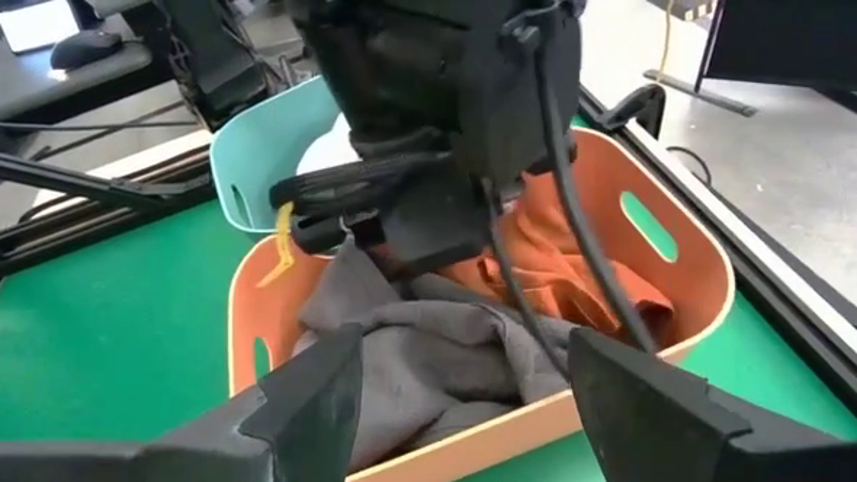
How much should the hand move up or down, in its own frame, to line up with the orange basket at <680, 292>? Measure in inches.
down 2.5
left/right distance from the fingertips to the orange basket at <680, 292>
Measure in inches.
right 5.9
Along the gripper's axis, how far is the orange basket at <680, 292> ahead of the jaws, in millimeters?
172
